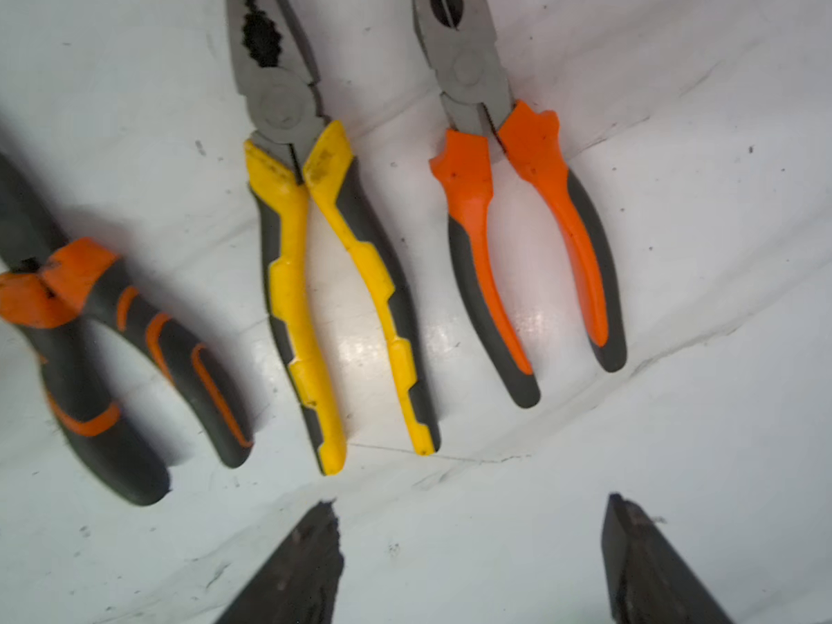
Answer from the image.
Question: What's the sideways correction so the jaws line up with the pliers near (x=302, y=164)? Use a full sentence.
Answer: Measured sideways from the fingers, the position of the pliers near (x=302, y=164) is 5.7 centimeters to the left.

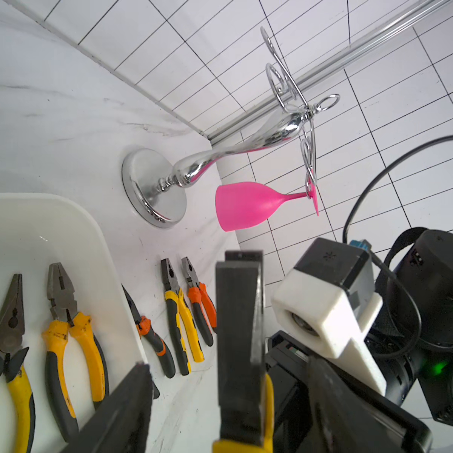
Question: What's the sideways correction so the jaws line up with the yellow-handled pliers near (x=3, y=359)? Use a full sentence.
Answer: Measured sideways from the fingers, the position of the yellow-handled pliers near (x=3, y=359) is 19.4 centimeters to the left.

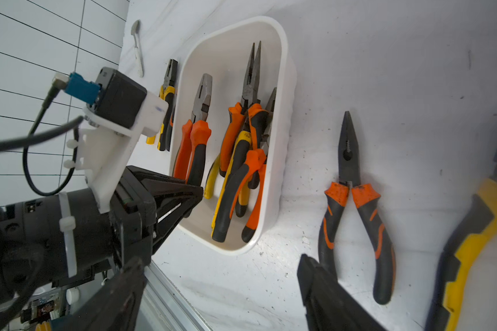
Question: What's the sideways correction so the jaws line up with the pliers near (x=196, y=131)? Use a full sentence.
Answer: Measured sideways from the fingers, the position of the pliers near (x=196, y=131) is 3.1 centimeters to the left.

